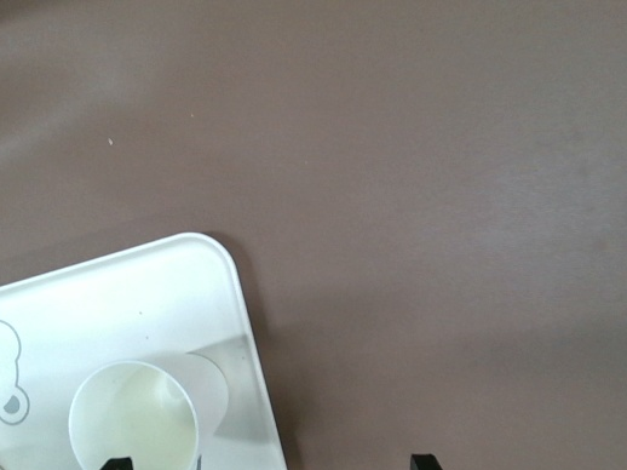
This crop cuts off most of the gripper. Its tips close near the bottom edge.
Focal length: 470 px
Q: Give me the side offset to the cup @ (134, 411), measured from the fingertips.
A: left 10.6 centimeters
Q: Give me the side offset to the tray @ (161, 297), measured from the fingertips.
A: left 8.8 centimeters
Q: What's the approach distance from the fingertips to the cup @ (134, 411)?
A: 16.1 centimeters
Q: Based on the wrist camera, what up or down move of the end effector aligns it with the tray?
A: up 3.6 centimeters
